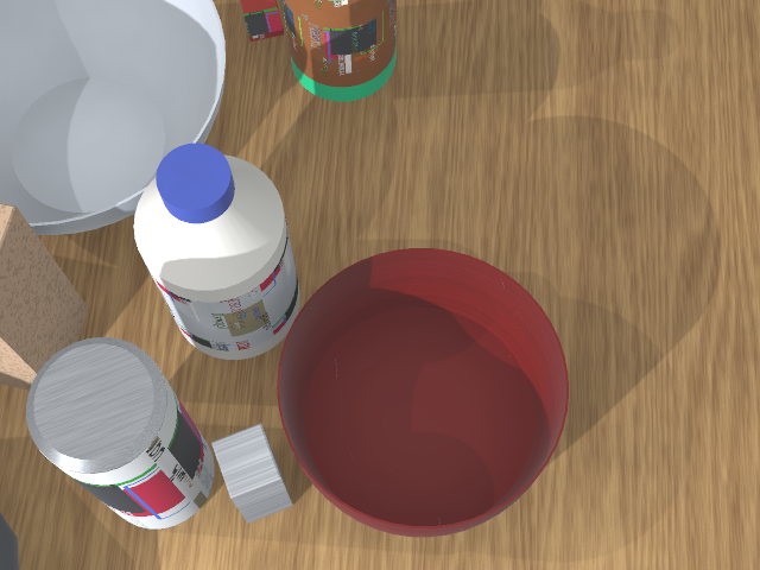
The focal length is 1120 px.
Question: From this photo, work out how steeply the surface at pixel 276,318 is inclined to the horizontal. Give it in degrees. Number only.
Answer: 90

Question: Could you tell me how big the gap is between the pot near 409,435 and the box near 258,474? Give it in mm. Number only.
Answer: 8

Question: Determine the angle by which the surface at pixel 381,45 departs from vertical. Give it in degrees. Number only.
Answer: 0

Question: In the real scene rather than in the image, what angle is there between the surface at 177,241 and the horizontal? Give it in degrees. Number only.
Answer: 54

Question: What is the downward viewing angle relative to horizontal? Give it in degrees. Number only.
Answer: 68

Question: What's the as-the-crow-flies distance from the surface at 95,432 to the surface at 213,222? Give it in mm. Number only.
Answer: 99

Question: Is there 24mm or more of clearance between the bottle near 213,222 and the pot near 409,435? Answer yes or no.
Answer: no

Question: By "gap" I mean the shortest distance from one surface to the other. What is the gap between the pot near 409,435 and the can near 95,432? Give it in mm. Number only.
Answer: 38

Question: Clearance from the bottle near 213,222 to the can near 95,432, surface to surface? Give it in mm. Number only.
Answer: 38

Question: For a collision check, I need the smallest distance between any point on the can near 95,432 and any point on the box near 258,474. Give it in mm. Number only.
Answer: 7

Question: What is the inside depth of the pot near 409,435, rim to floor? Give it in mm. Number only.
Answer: 57

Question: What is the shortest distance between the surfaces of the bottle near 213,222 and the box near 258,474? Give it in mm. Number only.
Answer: 52

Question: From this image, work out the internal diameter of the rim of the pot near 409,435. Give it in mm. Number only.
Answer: 127

